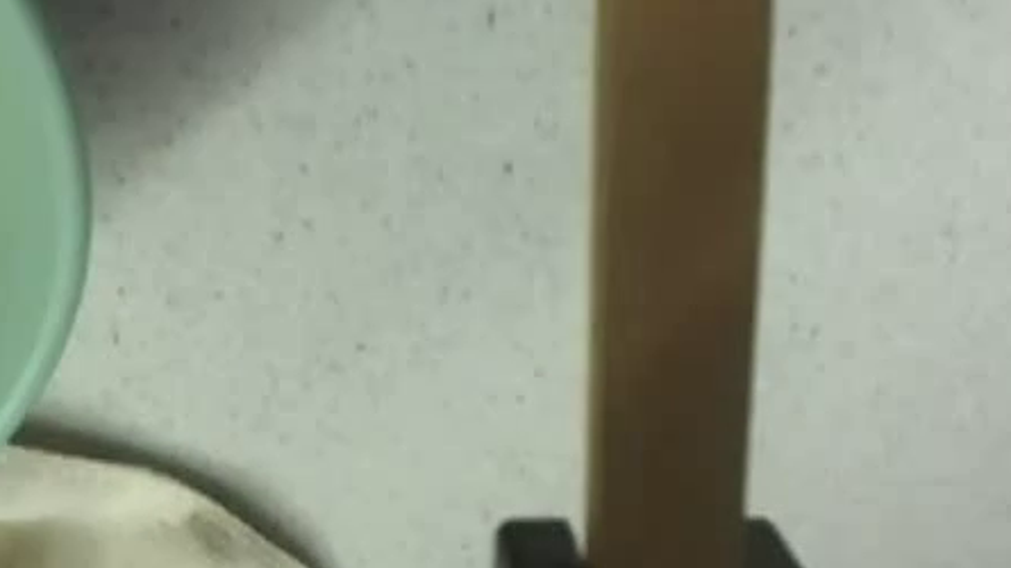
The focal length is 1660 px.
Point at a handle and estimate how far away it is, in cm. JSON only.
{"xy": [691, 166], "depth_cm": 13.8}
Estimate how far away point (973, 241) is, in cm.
40.0
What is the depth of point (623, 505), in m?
0.148
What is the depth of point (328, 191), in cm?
35.4
